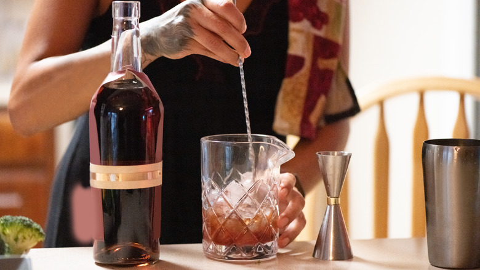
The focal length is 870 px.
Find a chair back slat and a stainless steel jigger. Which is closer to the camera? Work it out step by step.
Chair back slat: at (418, 171), depth ≈ 172.7 cm
Stainless steel jigger: at (333, 214), depth ≈ 99.9 cm
Depths: 99.9 < 172.7
Closer to the camera: stainless steel jigger
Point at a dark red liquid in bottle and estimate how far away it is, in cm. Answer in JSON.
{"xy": [127, 148], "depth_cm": 93.0}
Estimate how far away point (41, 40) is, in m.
1.30
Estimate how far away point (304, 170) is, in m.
1.41
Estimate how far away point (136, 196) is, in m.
0.93
